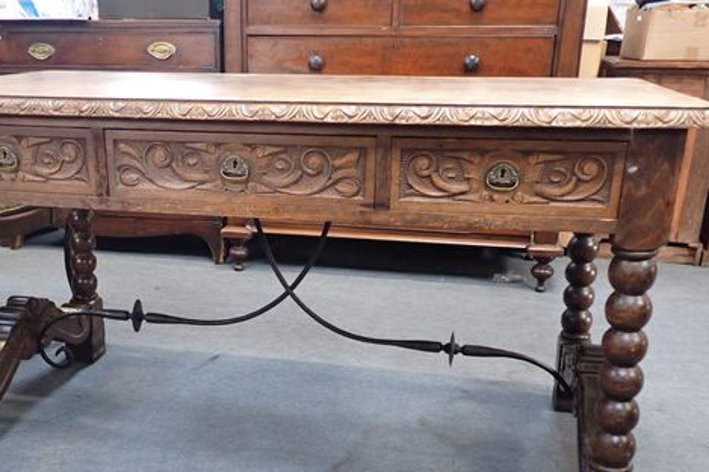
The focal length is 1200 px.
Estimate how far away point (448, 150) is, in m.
1.846
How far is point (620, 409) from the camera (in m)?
1.894
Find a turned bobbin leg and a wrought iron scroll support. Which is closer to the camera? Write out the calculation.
Turned bobbin leg: pixel (617, 424), depth ≈ 189.7 cm
Wrought iron scroll support: pixel (301, 304), depth ≈ 238.5 cm
Comparison: 189.7 < 238.5
Answer: turned bobbin leg
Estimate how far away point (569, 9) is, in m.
3.103
